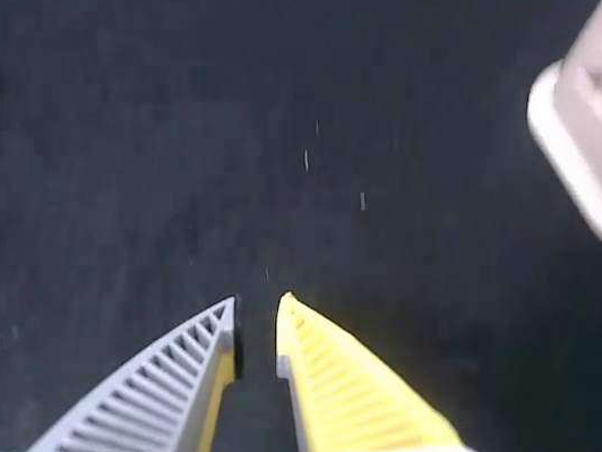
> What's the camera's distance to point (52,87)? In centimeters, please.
19.6 cm
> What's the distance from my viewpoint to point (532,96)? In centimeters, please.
18.5 cm
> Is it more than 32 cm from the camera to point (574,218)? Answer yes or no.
no
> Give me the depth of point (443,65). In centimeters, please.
19.2 cm
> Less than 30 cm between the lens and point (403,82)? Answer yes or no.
yes
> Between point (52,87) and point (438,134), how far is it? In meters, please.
0.147 m
